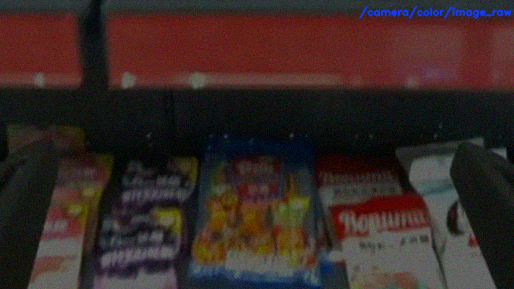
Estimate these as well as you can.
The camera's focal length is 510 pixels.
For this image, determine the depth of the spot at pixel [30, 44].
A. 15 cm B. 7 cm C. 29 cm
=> C
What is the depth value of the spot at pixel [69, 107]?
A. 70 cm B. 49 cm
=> A
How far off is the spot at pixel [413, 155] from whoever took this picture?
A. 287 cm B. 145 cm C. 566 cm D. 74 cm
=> D
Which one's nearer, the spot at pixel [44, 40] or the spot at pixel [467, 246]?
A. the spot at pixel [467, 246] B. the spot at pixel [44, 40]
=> B
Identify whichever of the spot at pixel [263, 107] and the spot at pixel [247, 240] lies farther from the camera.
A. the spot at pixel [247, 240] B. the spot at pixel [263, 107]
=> B
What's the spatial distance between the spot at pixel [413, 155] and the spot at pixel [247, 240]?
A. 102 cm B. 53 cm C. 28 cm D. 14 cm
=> C
